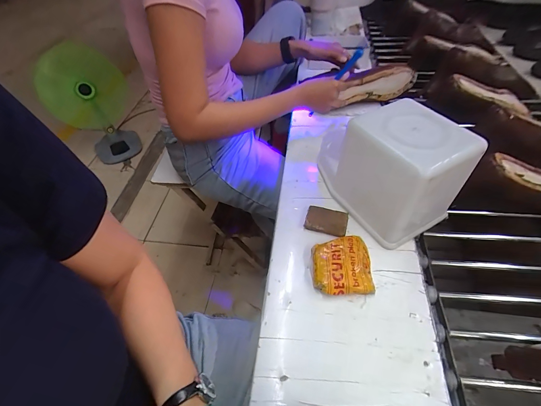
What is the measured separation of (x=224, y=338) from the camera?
19.01 inches

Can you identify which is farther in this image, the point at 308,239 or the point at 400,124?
the point at 308,239

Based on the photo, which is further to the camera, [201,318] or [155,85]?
[155,85]

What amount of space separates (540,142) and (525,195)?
20.1cm

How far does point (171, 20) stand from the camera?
0.445 meters

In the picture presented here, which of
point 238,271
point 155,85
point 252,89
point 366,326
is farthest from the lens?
point 238,271

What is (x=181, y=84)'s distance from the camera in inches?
20.00

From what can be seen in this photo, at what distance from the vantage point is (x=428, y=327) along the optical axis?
0.381 m

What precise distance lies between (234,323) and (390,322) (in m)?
0.260

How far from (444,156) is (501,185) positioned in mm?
202

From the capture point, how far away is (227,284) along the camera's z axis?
1.256 m

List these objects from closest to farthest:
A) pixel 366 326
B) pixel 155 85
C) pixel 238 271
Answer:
1. pixel 366 326
2. pixel 155 85
3. pixel 238 271

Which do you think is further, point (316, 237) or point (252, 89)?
point (252, 89)

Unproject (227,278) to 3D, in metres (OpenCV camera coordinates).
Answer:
(-0.192, 0.338, 1.273)

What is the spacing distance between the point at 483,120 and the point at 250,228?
29.65 inches

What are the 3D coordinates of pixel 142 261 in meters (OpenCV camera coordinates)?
(-0.147, 0.067, 0.326)

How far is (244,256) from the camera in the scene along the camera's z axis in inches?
47.22

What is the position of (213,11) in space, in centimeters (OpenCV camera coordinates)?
(-10.1, -33.7, 50.2)

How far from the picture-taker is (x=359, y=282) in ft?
1.333

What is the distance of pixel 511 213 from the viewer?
541 mm

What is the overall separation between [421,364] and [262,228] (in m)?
0.743

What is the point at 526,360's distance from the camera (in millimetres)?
368

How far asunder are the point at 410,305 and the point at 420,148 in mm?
217
